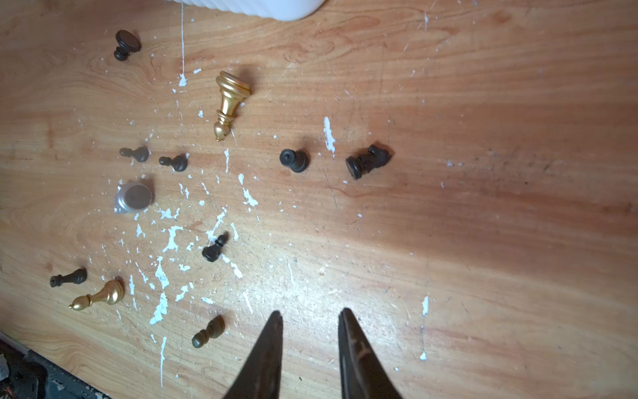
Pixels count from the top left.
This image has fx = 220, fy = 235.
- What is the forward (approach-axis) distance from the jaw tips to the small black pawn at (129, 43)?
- 23.1 centimeters
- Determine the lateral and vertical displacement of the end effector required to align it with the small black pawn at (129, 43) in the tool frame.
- 20.7 centimeters left / 11.7 centimeters up
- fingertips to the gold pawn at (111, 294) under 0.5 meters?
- yes
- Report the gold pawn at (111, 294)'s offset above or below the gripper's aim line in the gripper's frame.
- 11.8 centimeters down
